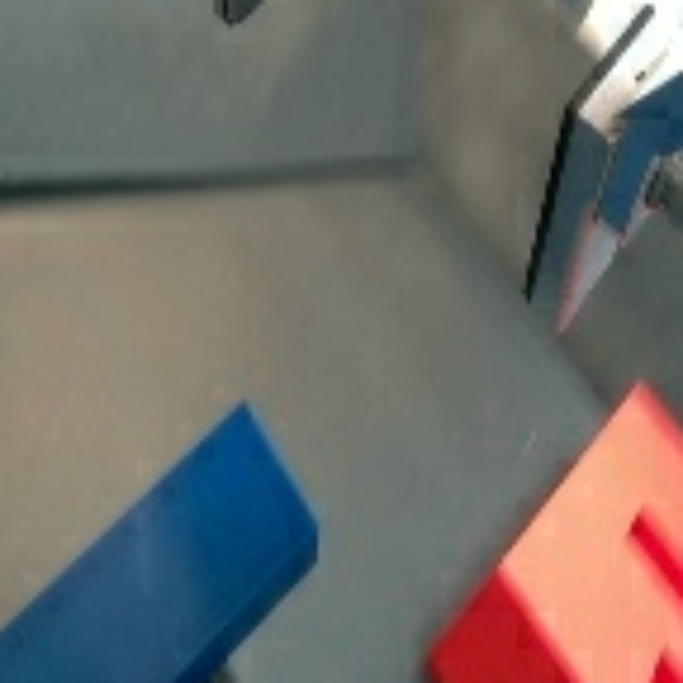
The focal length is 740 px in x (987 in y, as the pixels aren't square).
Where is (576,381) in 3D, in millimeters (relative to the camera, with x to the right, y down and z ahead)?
(177, 22, 556)

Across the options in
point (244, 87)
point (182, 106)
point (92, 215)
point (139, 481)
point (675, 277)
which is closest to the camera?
point (139, 481)

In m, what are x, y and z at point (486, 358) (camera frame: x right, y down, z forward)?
(0.097, 0.008, 0.497)

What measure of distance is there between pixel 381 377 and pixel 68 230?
172mm

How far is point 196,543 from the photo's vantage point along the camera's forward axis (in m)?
0.17

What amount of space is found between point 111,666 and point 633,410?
1.176 ft

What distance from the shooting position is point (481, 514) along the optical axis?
393 mm

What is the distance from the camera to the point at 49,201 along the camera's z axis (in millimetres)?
330

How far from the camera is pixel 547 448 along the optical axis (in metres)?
0.47

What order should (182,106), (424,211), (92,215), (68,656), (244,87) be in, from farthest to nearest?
(424,211), (244,87), (182,106), (92,215), (68,656)

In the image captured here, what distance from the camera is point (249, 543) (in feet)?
0.56

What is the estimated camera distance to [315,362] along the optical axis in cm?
38.0

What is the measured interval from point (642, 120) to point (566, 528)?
24.8cm

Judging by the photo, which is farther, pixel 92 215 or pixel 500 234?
pixel 500 234

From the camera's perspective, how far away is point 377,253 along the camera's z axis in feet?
1.60

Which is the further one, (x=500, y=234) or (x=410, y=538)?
(x=500, y=234)

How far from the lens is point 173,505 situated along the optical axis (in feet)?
0.57

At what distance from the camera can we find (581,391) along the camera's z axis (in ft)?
1.81

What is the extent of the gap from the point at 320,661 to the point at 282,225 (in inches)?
8.30

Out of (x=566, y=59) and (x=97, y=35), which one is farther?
(x=566, y=59)

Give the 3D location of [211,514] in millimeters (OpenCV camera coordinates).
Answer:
(-30, 30, 173)

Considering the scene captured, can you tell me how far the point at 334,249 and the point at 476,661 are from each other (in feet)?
0.73

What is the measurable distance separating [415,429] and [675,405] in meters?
0.24
